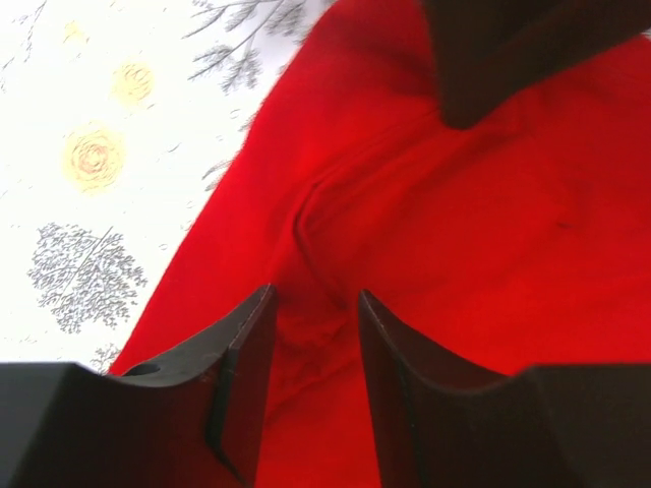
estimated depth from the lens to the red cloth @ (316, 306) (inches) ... 7.2
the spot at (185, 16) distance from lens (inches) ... 7.3
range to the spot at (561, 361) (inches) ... 7.1
